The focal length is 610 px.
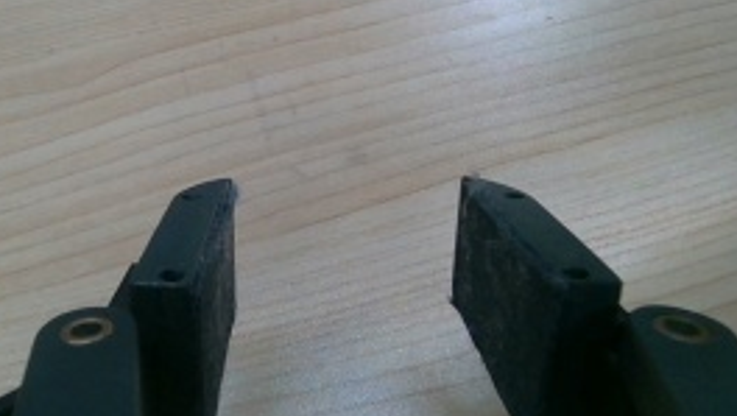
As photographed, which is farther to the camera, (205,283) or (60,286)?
(60,286)

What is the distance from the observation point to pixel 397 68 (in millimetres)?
182

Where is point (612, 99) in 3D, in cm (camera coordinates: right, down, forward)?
(6.7, -3.0, 17.7)

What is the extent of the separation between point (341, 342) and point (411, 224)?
0.04 meters

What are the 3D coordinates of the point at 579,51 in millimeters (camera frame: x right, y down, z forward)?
(62, -46, 188)

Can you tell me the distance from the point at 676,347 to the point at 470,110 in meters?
0.11

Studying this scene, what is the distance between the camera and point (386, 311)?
13.7 cm

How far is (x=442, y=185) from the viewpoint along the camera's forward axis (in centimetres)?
15.7

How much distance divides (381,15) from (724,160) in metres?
0.10

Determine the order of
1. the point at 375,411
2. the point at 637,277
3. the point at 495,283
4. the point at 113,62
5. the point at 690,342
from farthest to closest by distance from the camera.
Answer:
1. the point at 113,62
2. the point at 637,277
3. the point at 375,411
4. the point at 495,283
5. the point at 690,342

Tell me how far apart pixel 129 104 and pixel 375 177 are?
0.08 metres

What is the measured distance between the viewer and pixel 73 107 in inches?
6.65

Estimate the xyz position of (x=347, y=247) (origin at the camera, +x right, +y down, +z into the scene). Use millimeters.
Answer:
(-5, 9, 146)

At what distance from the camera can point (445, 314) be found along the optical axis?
0.14 meters

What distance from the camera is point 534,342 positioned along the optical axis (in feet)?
0.27

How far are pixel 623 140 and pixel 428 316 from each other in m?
0.07

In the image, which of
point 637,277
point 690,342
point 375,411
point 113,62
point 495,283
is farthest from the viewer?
point 113,62

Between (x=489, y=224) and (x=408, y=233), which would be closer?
(x=489, y=224)

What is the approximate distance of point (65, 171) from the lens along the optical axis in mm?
155

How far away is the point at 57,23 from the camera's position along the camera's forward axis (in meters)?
0.19

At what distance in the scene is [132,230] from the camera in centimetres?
14.6

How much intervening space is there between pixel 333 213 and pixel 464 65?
0.214 ft
